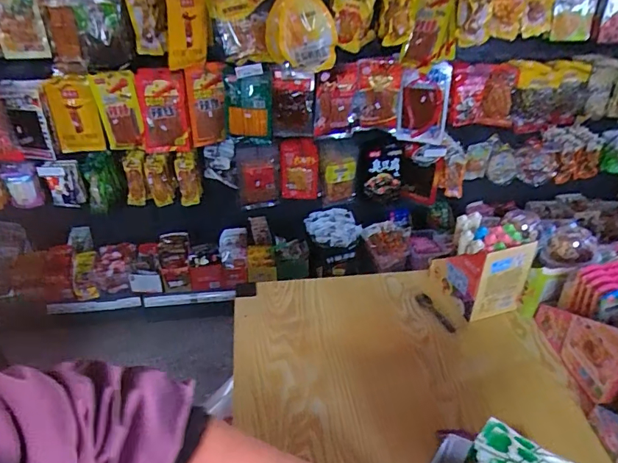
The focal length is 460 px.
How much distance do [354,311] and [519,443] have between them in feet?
1.683

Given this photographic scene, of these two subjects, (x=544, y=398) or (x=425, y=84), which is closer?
(x=544, y=398)

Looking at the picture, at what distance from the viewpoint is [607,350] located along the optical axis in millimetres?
661

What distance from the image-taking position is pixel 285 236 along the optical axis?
200.7 cm

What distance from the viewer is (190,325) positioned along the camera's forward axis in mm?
2028

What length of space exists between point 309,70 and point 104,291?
3.934 ft

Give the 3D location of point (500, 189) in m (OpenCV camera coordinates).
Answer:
(0.848, -0.187, 2.050)

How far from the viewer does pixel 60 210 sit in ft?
6.599

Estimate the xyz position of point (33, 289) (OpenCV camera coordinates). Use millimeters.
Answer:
(-1095, 230, 1841)

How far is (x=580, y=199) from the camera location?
2261 mm

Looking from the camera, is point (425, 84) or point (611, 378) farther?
point (425, 84)

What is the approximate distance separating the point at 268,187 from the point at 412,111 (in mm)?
636

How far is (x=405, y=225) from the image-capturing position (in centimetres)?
210.2

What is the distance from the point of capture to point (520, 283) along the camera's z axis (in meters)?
0.827

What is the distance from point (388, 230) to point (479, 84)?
0.695 metres

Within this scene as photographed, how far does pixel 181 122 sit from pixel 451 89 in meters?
0.997

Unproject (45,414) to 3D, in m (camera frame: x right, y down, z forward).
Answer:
(-0.161, 0.112, 0.284)

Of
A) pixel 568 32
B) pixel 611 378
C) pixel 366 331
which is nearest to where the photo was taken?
pixel 611 378

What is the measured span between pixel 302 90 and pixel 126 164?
0.737 m

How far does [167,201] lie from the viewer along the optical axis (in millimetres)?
1886

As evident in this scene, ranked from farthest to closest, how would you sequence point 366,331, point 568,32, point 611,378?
point 568,32, point 366,331, point 611,378

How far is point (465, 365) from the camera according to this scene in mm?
909

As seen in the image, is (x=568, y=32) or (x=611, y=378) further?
(x=568, y=32)
